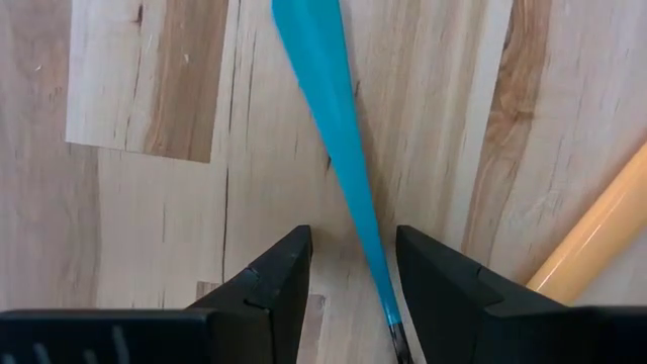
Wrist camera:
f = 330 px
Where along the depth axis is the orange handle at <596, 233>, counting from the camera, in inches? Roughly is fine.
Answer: 4 in
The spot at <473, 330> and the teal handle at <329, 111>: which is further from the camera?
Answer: the teal handle at <329, 111>
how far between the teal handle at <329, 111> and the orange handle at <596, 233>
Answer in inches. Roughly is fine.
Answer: 4 in
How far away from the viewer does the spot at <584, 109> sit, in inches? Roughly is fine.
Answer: 4 in
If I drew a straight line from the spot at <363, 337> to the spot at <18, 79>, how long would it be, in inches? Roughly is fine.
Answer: 5 in
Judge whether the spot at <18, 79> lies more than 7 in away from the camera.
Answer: no
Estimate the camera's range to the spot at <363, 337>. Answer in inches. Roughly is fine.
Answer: 5 in
